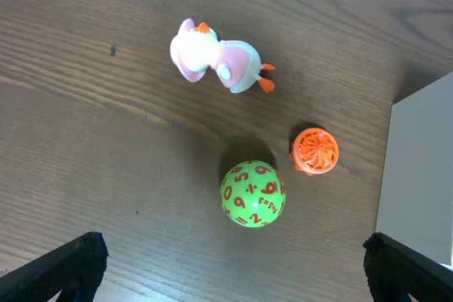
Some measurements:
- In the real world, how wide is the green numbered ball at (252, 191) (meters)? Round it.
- The breadth of the green numbered ball at (252, 191) is about 0.06 m.
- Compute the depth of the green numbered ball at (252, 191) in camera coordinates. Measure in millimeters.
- Looking through the camera, the green numbered ball at (252, 191) is about 245 mm away.
